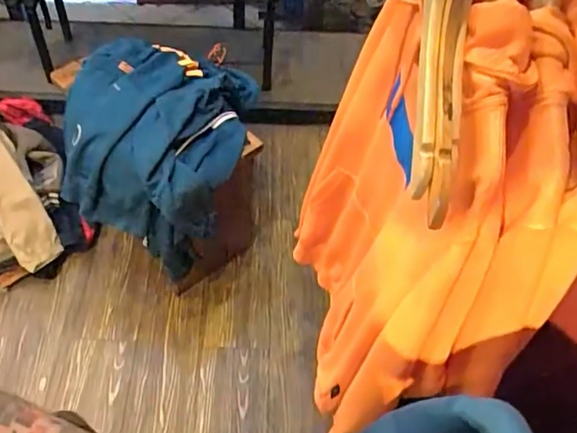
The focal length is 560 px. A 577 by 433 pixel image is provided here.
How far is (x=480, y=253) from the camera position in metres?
0.58

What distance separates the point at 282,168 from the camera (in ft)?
6.66

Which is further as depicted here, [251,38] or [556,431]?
[251,38]

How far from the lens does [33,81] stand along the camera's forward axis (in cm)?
218.3

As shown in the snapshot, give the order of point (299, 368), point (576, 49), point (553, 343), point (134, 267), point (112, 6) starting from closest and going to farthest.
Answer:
point (576, 49)
point (553, 343)
point (299, 368)
point (134, 267)
point (112, 6)

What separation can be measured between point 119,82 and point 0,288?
0.71 meters

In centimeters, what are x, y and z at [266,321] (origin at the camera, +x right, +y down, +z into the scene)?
(-7.3, 29.5, 158.8)

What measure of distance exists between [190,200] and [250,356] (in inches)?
20.57

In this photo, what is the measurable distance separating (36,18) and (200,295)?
4.352ft

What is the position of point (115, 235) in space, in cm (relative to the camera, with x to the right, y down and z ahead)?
(-54.0, 5.7, 167.6)

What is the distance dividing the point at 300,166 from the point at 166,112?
2.427ft

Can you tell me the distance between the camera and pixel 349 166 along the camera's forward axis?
0.97 metres

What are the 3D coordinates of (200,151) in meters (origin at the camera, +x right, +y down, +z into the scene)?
(-0.214, -0.155, 1.300)

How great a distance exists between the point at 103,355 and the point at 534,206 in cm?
131.4

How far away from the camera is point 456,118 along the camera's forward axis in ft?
1.75

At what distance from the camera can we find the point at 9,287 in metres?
1.56

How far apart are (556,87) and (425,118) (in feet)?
0.39

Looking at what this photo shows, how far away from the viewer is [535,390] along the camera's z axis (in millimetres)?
771

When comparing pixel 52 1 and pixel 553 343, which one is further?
pixel 52 1

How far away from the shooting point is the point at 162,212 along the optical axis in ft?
4.15

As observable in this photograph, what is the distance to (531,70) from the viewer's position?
542 mm

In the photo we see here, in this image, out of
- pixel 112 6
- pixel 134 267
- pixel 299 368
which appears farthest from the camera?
pixel 112 6
